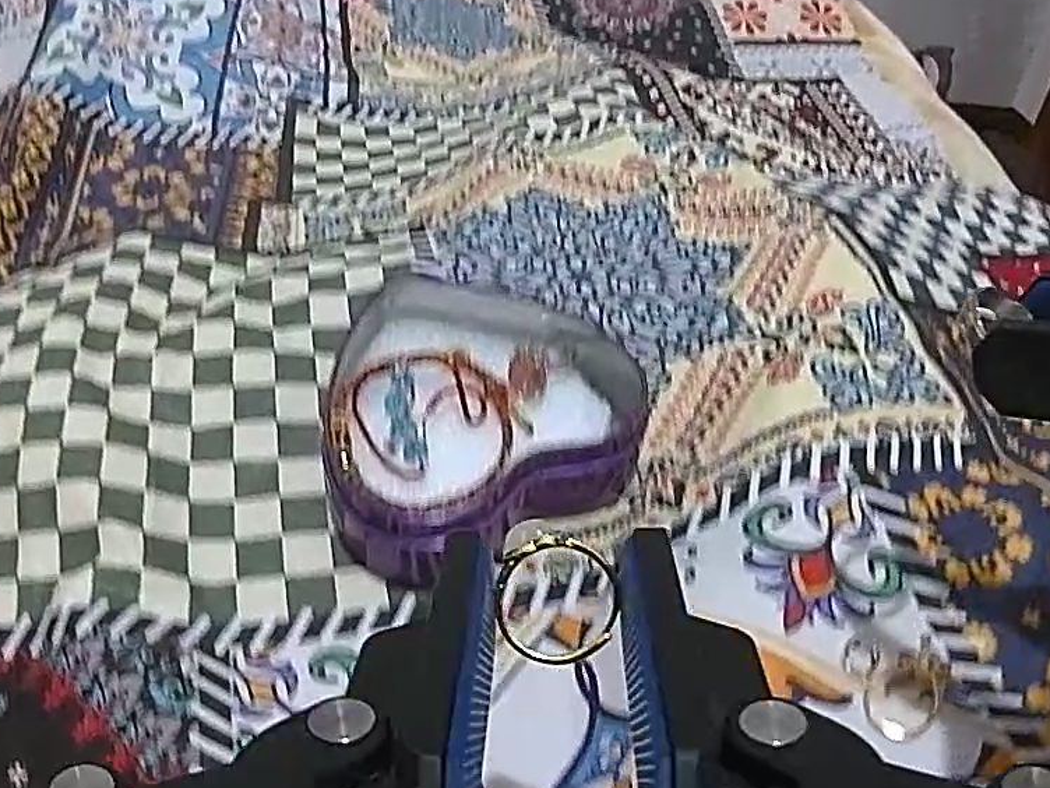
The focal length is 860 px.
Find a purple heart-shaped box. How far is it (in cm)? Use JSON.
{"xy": [393, 537], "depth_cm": 23.1}
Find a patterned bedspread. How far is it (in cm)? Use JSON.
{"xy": [37, 530], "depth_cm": 21.9}
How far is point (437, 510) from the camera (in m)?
0.232
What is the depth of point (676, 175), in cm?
40.0
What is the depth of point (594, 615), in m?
0.235
